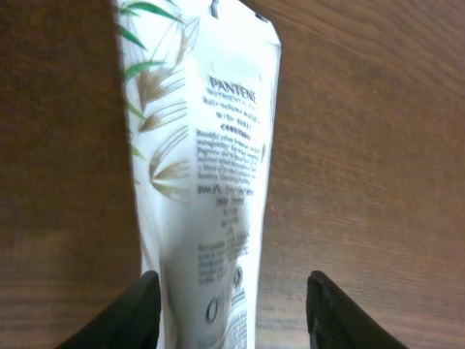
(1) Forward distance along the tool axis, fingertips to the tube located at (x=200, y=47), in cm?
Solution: 5.5 centimeters
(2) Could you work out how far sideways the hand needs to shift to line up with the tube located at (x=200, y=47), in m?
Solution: Left 0.011 meters
